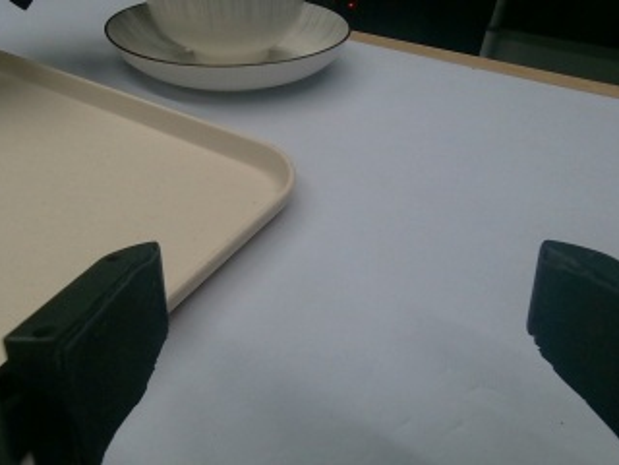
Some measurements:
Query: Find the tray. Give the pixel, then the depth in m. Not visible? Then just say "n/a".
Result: column 45, row 183, 0.200 m
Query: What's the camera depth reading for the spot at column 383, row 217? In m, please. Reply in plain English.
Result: The spot at column 383, row 217 sits about 0.196 m away.
